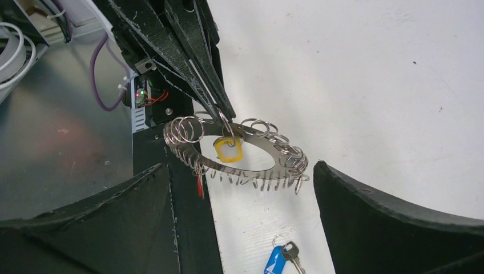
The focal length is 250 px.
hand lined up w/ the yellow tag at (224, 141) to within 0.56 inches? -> Nope.
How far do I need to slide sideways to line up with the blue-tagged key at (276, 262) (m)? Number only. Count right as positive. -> 0.048
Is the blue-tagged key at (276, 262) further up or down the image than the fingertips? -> Down.
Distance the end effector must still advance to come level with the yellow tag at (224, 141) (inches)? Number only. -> 1.9
